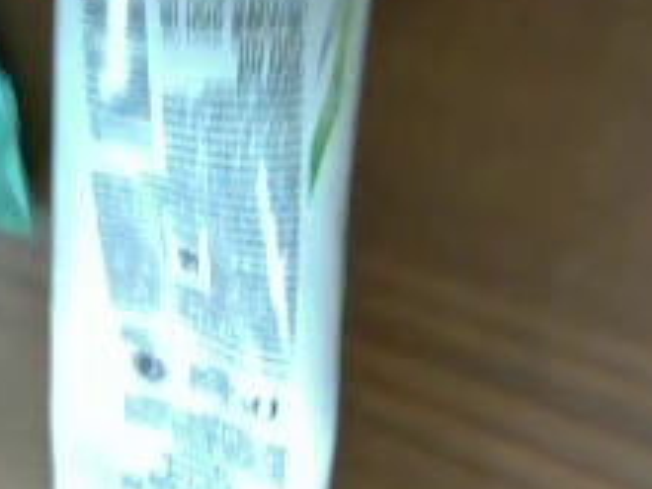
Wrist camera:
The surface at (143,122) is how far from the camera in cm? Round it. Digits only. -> 15
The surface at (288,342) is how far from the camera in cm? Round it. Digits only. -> 16
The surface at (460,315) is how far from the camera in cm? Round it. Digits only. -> 18
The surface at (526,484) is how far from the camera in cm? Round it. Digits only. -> 19
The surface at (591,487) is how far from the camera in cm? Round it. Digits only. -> 18
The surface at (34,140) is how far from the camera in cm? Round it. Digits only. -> 21
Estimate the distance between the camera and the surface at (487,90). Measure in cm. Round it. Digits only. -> 17
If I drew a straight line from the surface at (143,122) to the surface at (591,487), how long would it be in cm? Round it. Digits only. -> 11
